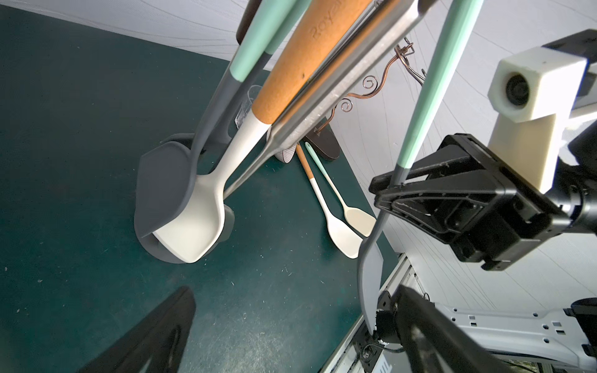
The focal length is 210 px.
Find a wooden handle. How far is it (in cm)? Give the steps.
Pixel: (330, 16)
Edge pixels: (289, 40), (320, 64)
Size in the image = √((320 - 289)² + (64 - 40)²) = 39 px
Actual size ≈ 1.8 cm
Distance from the camera = focal length × actual size / size in the image = 210 × 1.8 / 39 = 9.7 cm
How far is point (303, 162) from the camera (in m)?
0.579
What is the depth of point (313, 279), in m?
0.457
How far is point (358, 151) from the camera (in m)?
0.768
